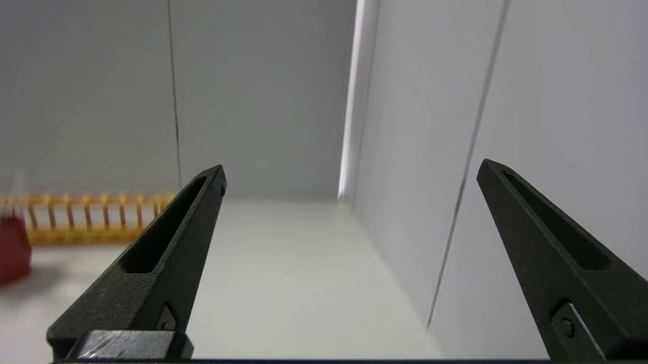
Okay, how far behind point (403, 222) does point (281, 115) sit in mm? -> Looks like 233 millimeters.
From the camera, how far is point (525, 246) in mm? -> That's 96 millimeters.
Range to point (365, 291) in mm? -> I'd estimate 537 millimeters.
